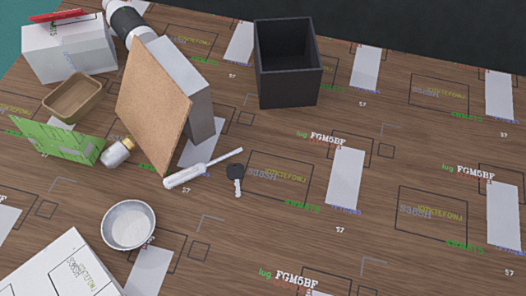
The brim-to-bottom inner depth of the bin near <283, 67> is 7.4 cm.
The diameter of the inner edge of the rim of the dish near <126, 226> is 6.0 cm.
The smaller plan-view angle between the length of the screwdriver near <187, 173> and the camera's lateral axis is 29°.
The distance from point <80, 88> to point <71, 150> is 13.1 cm.
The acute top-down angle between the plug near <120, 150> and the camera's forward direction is 40°.
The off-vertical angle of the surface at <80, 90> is 90°.
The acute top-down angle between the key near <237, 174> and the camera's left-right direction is 83°.
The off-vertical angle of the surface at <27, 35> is 90°.
